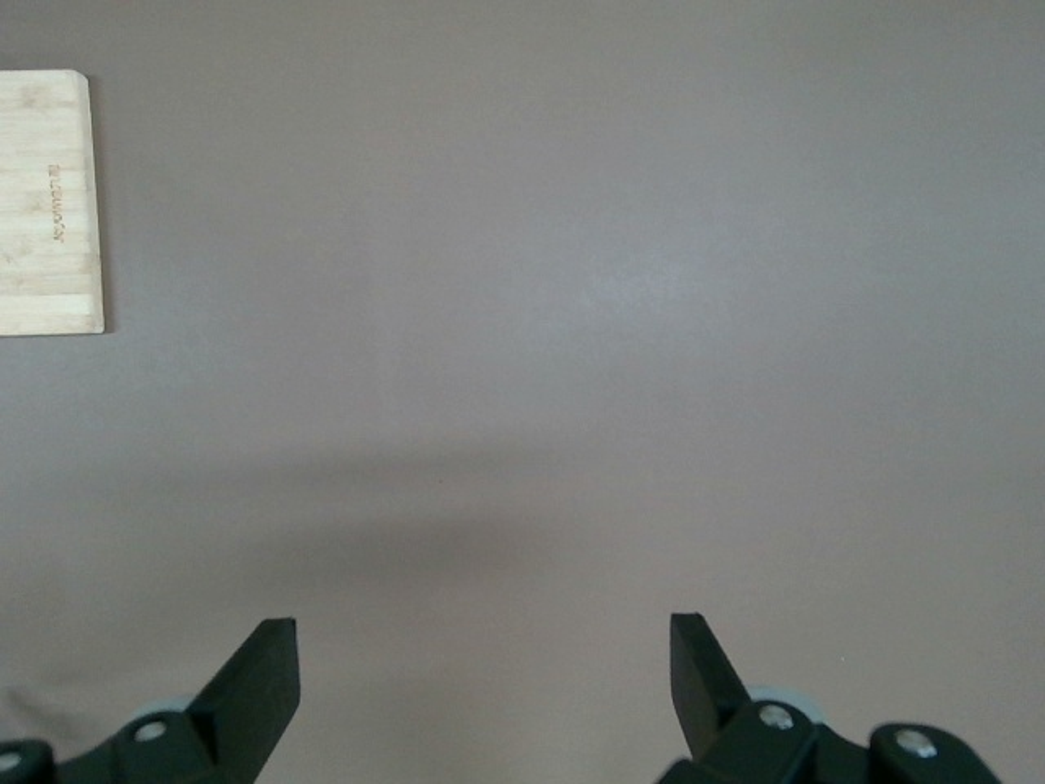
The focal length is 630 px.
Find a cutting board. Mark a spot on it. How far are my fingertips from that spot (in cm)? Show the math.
Where the fingertips would meet: at (485, 624), depth ≈ 16.4 cm
Cutting board: at (49, 203), depth ≈ 58.3 cm
Ahead = object depth − fingertip depth = 58.3 − 16.4 = 41.9 cm
Right of the fingertips ≈ -43.4 cm
Down from the fingertips ≈ -23.8 cm
Distance = √(ahead² + right² + down²) = √(41.9² + (-43.4)² + (-23.8)²) = 64.9 cm
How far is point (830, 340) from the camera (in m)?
0.593
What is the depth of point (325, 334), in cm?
60.3
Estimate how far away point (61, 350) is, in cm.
60.8
